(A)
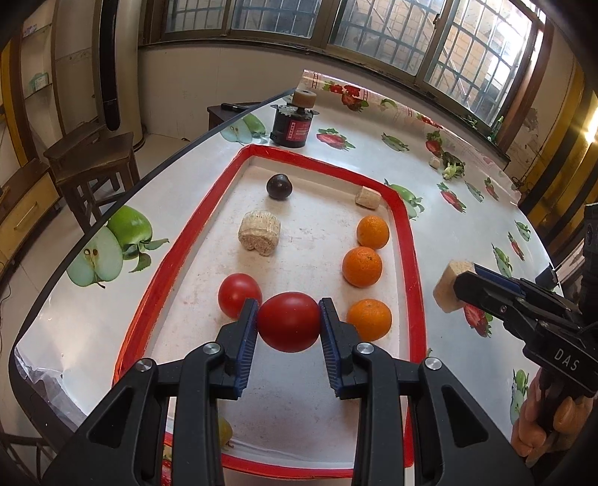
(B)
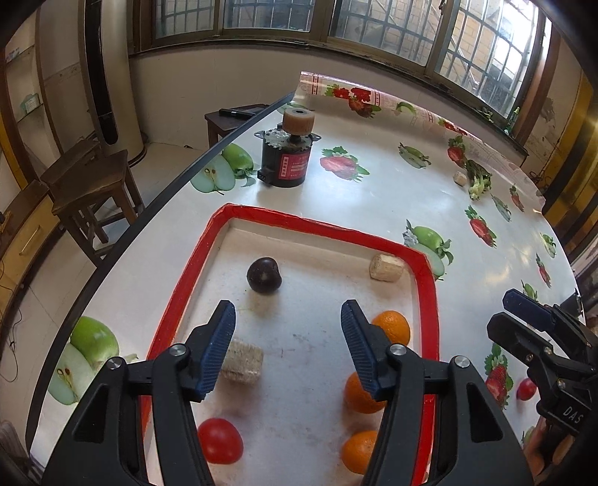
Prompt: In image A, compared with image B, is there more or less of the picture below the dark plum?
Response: more

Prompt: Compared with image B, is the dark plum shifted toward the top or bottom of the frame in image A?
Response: top

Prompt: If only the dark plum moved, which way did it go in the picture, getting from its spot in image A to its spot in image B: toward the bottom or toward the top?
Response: toward the bottom

